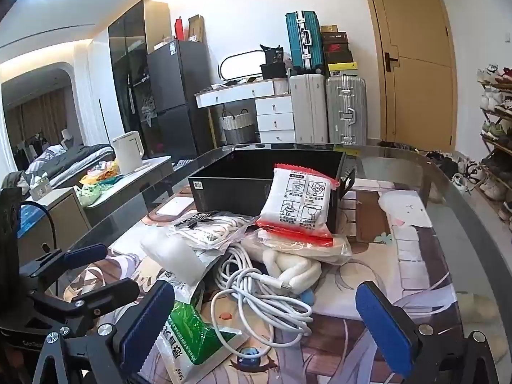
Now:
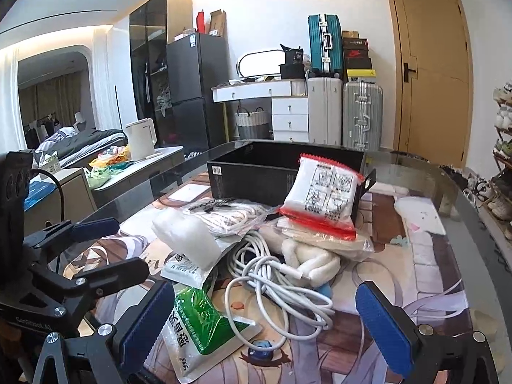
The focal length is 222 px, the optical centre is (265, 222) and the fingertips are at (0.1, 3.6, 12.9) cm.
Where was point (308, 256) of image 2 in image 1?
[288, 265]
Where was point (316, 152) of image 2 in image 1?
[291, 160]
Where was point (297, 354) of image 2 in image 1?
[283, 359]
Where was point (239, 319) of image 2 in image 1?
[226, 329]
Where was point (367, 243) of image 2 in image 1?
[345, 248]
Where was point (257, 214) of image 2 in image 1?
[238, 226]
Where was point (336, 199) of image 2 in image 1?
[310, 208]
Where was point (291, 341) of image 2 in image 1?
[276, 348]
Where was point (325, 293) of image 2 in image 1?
[306, 300]
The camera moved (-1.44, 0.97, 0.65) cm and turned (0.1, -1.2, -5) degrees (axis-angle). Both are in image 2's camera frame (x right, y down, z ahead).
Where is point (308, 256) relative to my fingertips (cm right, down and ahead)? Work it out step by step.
Match in image 1: (288, 265)
Lens distortion: small
Corrected for the turn = (288, 265) rotated by (-0.1, 1.2, 5) degrees = (289, 268)
Parallax in x = 289 - 308 = -19 px
Pixels from centre = 289 - 265 = 24 px
Depth = (focal length × move right - pixels from centre × move ahead) / parallax = (222 × (-1.44) - 24 × 0.65) / (-19) = (-319.68 - 15.6) / (-19) = -335.28 / (-19) = 17.6 cm
Right of the camera = (x - centre x) × depth / focal length = (308 - 265) × 17.6 / 222 = 3.4 cm
Down from the camera = (y - centre y) × depth / focal length = (256 - 222) × 17.6 / 222 = 2.7 cm
Offset = (right, down, depth) - fingertips = (3.4, 2.7, 17.6) - (0.1, 3.6, 12.9) = (3.3, -0.9, 4.7) cm
Between the fingers? no
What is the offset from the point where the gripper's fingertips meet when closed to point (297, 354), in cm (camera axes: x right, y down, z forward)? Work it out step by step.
Match in image 1: (283, 359)
Lens distortion: too large to triangulate
Depth ≈ 12.8 cm
Right of the camera ≈ 2.1 cm
Down from the camera ≈ 8.8 cm
Offset = (right, down, depth) - fingertips = (2.1, 8.8, 12.8) - (0.1, 3.6, 12.9) = (2.0, 5.2, -0.1) cm
Between the fingers? no
